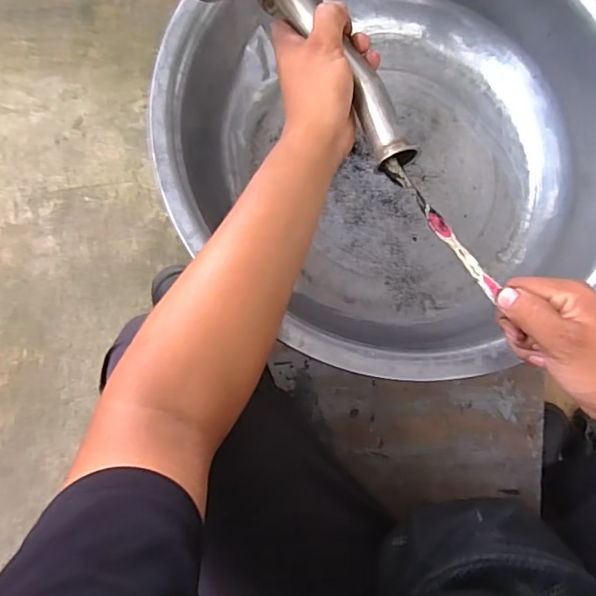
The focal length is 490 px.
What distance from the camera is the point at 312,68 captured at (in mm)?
370

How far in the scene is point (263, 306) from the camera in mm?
360

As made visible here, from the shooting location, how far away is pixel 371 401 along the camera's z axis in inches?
23.22

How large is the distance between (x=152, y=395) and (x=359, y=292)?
328 millimetres

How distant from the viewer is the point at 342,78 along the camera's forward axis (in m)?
0.37

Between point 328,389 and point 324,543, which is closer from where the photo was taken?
point 324,543

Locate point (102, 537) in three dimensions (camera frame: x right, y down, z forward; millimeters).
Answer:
(-88, 109, 240)

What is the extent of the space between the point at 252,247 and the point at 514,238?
39.7cm

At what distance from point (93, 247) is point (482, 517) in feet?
2.67

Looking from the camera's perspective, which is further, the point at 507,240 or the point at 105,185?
the point at 105,185

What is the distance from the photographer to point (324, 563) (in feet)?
1.37

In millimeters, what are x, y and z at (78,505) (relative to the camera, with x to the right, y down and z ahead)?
(-107, 101, 259)

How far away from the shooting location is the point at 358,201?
0.62 m

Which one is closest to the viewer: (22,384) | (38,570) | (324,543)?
(38,570)

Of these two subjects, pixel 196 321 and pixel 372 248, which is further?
pixel 372 248

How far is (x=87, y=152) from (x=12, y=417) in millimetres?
501

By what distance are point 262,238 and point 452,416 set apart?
1.202 ft

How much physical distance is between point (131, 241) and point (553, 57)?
773 mm

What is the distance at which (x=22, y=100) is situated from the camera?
98.5 centimetres

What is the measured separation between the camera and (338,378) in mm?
592

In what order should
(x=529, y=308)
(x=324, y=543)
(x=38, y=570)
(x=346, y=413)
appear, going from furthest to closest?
(x=346, y=413)
(x=324, y=543)
(x=529, y=308)
(x=38, y=570)

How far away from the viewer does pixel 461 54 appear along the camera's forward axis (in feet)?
2.03

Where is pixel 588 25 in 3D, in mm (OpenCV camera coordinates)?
(317, -297, 499)
